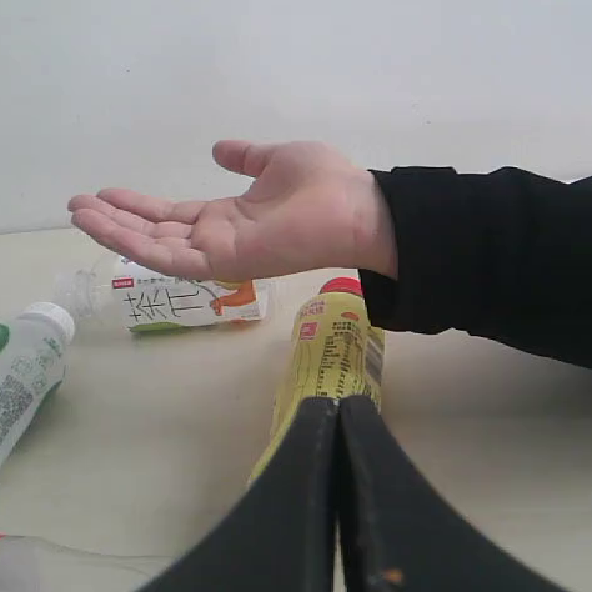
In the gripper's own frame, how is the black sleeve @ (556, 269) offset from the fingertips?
4.0 inches to the right, 0.9 inches down, 6.2 inches forward.
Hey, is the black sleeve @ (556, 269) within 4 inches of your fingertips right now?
Nope.
